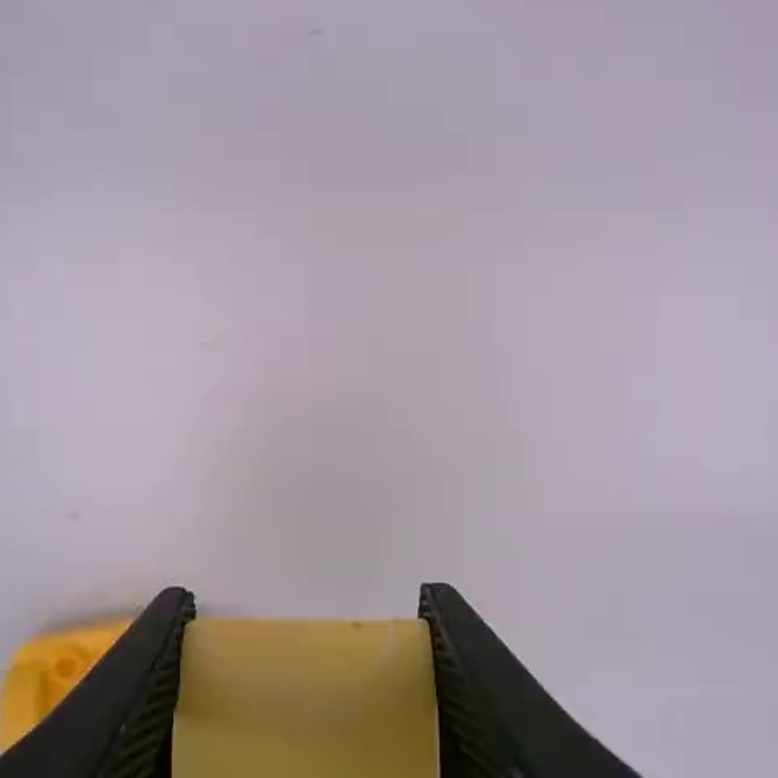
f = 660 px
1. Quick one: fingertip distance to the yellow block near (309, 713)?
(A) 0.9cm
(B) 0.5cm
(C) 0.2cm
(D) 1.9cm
D
